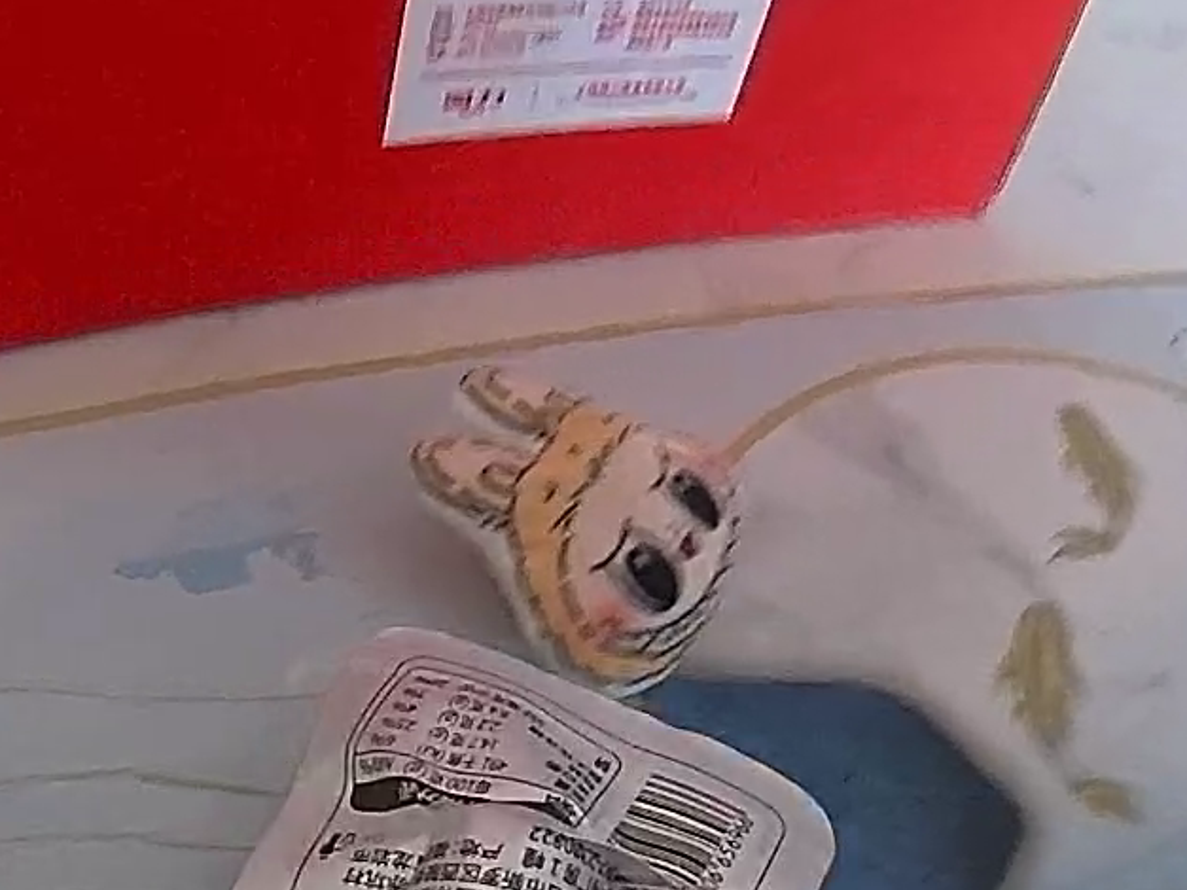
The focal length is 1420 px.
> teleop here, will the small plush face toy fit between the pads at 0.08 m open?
yep
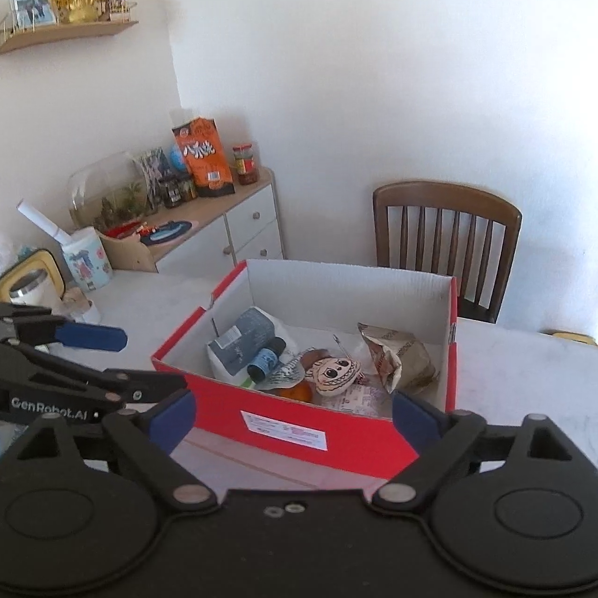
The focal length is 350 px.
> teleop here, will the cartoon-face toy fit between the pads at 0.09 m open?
yep
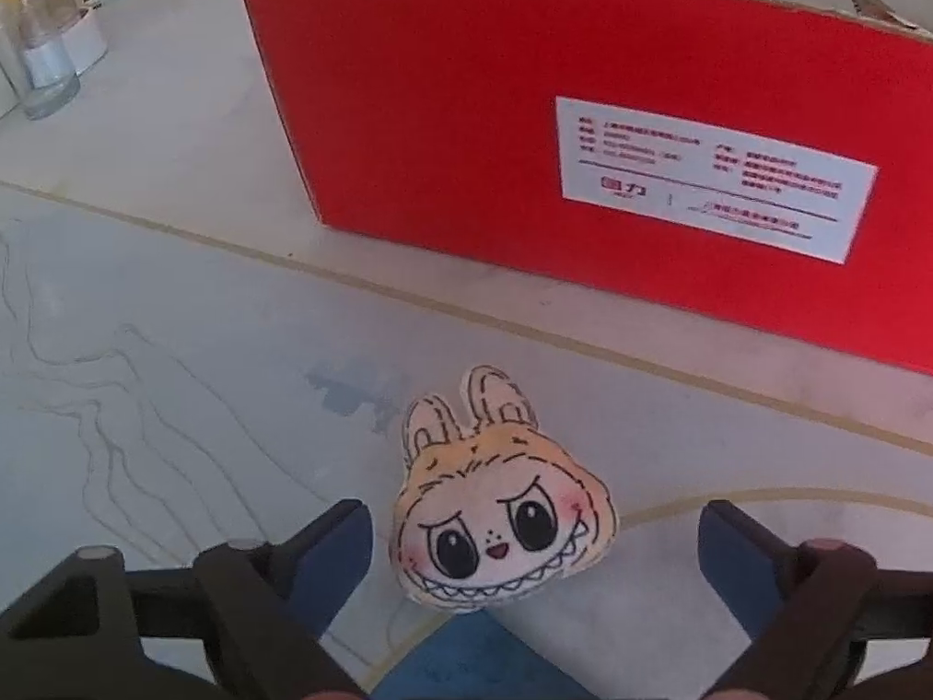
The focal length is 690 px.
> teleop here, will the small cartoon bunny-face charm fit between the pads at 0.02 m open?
nope
